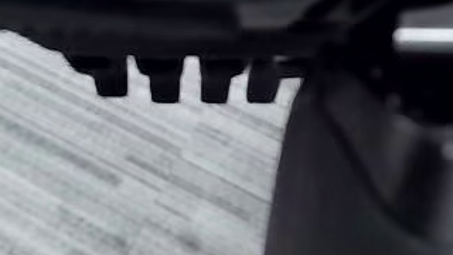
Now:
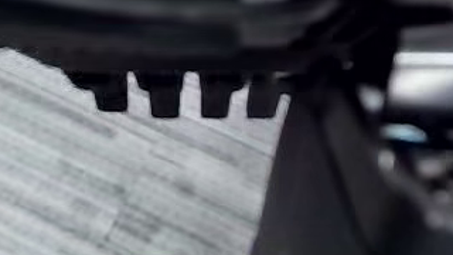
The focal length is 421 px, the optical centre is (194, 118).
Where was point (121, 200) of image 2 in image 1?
[121, 253]
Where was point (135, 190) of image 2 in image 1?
[136, 243]
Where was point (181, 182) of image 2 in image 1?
[186, 235]
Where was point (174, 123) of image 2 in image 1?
[182, 172]
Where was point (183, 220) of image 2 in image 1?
out of view
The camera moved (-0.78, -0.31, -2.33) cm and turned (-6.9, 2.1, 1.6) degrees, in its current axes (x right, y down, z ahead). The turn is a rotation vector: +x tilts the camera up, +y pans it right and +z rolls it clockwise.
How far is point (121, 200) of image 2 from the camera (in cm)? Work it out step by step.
In image 1: (121, 253)
Lens distortion: small
Corrected for the turn = (121, 253) rotated by (6.9, -2.1, -1.6) degrees = (111, 202)
Shift in x = 111 − 121 = -10 px
Pixels from centre = 111 − 194 = -83 px
Depth = (focal length × move right − pixels from centre × move ahead) / shift = (421 × (-0.78) − (-83) × (-2.33)) / (-10) = (-328.38 − 193.39) / (-10) = -521.77 / (-10) = 52.2 cm
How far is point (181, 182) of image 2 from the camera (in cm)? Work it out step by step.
In image 1: (186, 235)
Lens distortion: small
Corrected for the turn = (186, 235) rotated by (6.9, -2.1, -1.6) degrees = (173, 182)
Shift in x = 173 − 181 = -8 px, too small to triangulate
Estimated depth ≈ 52.8 cm
